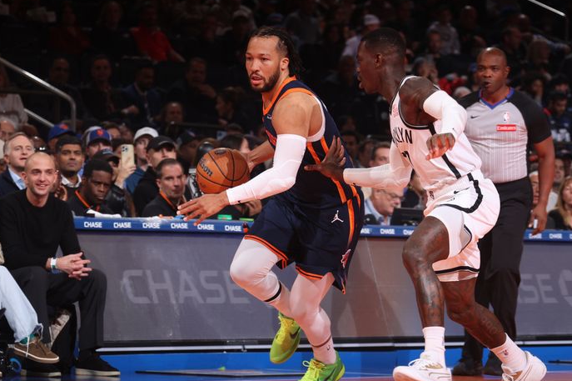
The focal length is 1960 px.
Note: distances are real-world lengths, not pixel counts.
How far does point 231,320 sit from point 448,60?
1774 cm

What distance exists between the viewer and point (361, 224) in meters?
12.7

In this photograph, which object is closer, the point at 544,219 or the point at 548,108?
the point at 544,219

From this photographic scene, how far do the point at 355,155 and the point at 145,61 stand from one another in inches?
151

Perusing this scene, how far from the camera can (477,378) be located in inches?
602

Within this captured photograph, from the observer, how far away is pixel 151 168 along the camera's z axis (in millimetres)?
19316

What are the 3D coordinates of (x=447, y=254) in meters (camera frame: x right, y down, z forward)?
(0.87, 0.34, 10.52)

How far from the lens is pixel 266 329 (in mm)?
16682

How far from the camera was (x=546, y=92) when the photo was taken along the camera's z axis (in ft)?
113

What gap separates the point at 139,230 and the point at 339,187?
394 centimetres

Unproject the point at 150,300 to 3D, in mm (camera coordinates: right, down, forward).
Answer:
(-1101, 892, 15942)

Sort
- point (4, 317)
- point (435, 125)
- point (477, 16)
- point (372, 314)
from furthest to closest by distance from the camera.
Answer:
point (477, 16) > point (372, 314) > point (4, 317) > point (435, 125)

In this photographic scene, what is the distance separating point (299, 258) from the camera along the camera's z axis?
12307 mm

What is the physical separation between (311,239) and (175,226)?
421 cm

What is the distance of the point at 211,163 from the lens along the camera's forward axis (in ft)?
38.8

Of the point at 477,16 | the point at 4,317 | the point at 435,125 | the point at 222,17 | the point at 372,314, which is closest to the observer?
the point at 435,125

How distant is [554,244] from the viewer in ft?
63.6

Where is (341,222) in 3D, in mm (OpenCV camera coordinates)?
(351, 199, 12367)

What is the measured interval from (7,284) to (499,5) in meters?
27.9

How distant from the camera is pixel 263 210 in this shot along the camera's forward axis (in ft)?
41.5

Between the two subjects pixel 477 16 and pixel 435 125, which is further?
pixel 477 16

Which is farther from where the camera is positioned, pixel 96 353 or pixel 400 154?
pixel 96 353

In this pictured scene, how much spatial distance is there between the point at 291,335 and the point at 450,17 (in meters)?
24.1
